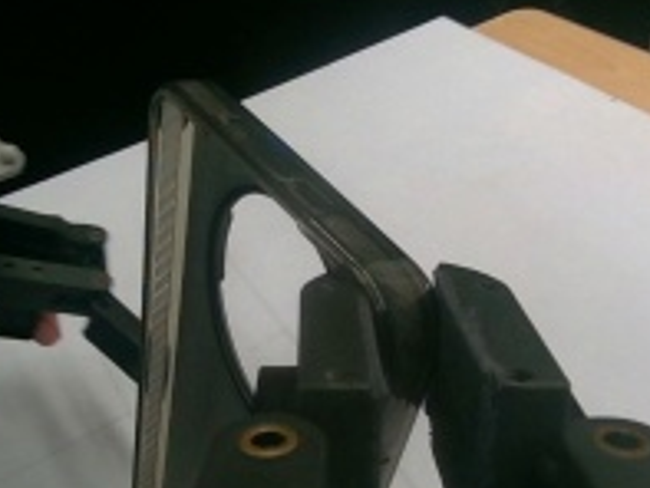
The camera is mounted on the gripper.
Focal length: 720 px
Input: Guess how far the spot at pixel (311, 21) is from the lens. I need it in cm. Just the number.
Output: 114.4
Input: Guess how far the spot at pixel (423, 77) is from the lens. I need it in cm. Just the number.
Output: 58.5
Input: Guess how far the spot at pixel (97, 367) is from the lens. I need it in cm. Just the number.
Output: 39.9
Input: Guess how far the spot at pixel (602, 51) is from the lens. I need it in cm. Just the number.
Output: 61.8
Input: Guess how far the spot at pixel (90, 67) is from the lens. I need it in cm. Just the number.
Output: 94.4
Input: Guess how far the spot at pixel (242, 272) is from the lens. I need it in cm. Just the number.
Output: 44.0
